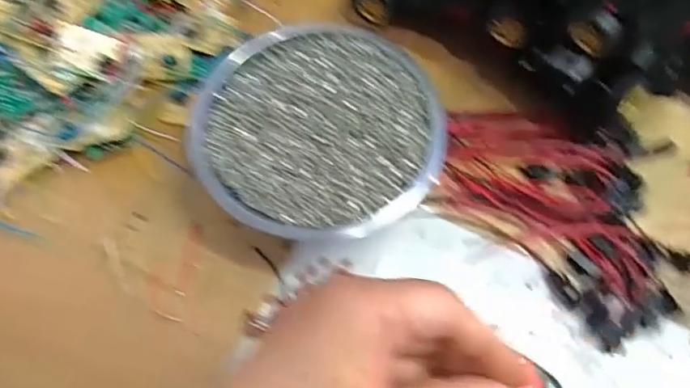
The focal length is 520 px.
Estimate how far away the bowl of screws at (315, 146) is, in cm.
32.9
